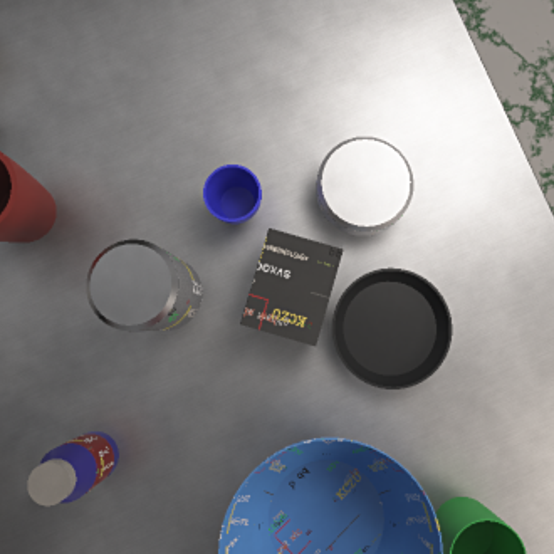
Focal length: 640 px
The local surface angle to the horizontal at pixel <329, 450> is 64 deg.
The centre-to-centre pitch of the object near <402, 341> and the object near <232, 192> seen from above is 17.8 centimeters.
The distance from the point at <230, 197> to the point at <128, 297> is 16.5 centimeters.
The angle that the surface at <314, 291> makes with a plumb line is 90 deg.
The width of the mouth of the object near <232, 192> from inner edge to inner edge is 4.5 centimeters.
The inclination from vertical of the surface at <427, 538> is 15 deg.
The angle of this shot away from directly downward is 5 deg.
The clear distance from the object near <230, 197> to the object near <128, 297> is 4.6 centimeters.
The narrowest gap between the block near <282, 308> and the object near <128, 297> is 4.3 centimeters.
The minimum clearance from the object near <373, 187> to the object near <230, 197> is 4.9 centimeters.
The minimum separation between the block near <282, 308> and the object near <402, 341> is 0.8 centimeters.
